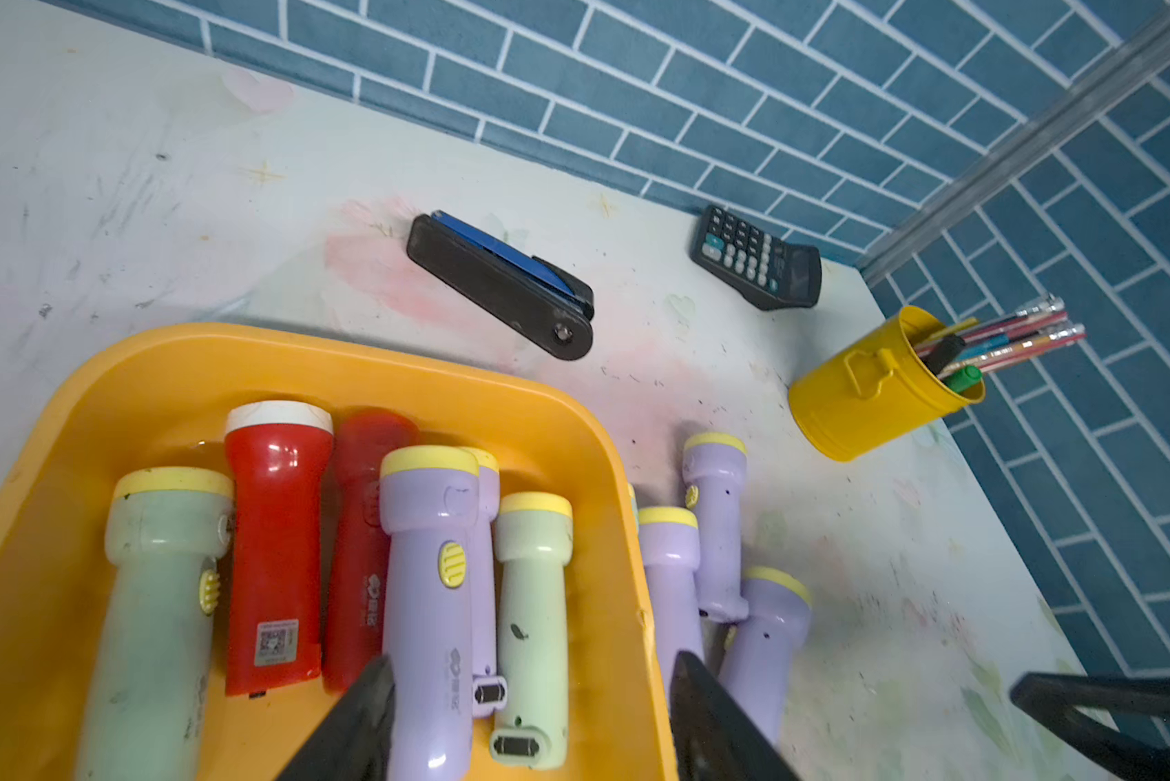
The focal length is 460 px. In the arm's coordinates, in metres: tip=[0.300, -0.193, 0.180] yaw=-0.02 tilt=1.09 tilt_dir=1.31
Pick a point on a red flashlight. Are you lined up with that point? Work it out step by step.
Red flashlight: pixel (278, 434)
Where the gripper would land, going straight down: (419, 686)
Error right in the image ≈ -0.073 m
Error up in the image ≈ 0.093 m
Image right, in the arm's axes = (cos(yaw), sin(yaw)) = (cos(-0.02), sin(-0.02)) = (1.000, -0.020)
Image up, in the arm's axes = (-sin(yaw), cos(yaw)) = (0.020, 1.000)
Move = error right × image right + error up × image up = -0.073 × (1.000, -0.020) + 0.093 × (0.020, 1.000) = (-0.071, 0.094) m
New position = tip + move = (0.300, -0.193) + (-0.071, 0.094) = (0.229, -0.099) m
Length of the move = √((-0.071)² + 0.094²) = 0.118 m
Lined up (within 0.02 m)? 0.118 ≥ 0.02, so no
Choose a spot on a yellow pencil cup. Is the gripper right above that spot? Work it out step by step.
Yellow pencil cup: pixel (870, 394)
Where the gripper would land, going straight down: (419, 686)
Error right in the image ≈ 0.357 m
Error up in the image ≈ 0.205 m
Image right, in the arm's axes = (cos(yaw), sin(yaw)) = (cos(-0.02), sin(-0.02)) = (1.000, -0.020)
Image up, in the arm's axes = (-sin(yaw), cos(yaw)) = (0.020, 1.000)
Move = error right × image right + error up × image up = 0.357 × (1.000, -0.020) + 0.205 × (0.020, 1.000) = (0.361, 0.198) m
New position = tip + move = (0.300, -0.193) + (0.361, 0.198) = (0.661, 0.005) m
Length of the move = √(0.361² + 0.198²) = 0.412 m
Lined up (within 0.02 m)? 0.412 ≥ 0.02, so no
